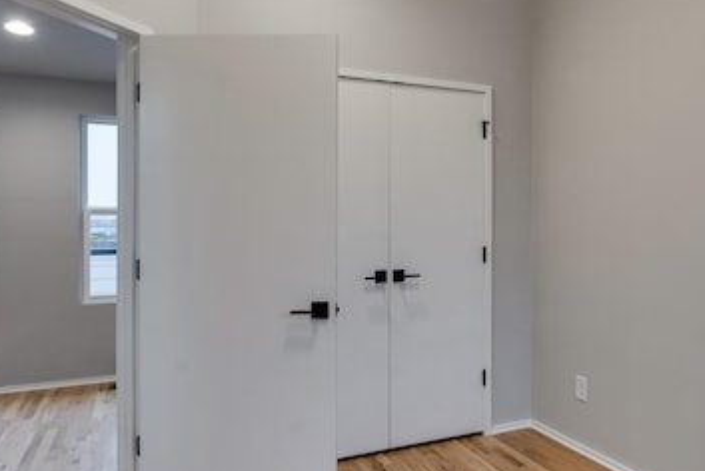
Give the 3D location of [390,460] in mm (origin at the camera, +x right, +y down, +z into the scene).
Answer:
(231, 1239, 3054)

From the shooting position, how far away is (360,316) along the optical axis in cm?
309

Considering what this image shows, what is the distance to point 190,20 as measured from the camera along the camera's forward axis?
9.16ft

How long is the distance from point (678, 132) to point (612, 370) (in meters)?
1.26

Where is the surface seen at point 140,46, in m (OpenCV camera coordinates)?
(-0.86, -0.79, 2.41)

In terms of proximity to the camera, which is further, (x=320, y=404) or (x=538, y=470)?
(x=538, y=470)

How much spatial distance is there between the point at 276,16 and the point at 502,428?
2.73m

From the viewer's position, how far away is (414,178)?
10.3ft

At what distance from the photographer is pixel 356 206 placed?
120 inches

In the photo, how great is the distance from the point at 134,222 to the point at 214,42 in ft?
2.72

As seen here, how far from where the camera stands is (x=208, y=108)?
236 centimetres

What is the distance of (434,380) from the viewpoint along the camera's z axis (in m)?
3.21

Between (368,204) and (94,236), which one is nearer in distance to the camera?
(368,204)

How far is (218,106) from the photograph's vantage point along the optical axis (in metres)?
2.35

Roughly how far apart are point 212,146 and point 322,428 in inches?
49.6

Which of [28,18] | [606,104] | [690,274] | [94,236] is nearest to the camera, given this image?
[690,274]

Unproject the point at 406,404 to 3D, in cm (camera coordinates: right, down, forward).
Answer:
(33, 97, 317)

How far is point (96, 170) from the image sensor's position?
5.01 m

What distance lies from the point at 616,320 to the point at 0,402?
4399mm

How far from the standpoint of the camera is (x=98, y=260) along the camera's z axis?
502cm

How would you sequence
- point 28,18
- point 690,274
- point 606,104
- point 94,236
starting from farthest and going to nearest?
point 94,236 → point 28,18 → point 606,104 → point 690,274

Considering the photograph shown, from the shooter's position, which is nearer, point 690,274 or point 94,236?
point 690,274

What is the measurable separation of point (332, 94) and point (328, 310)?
0.90 meters
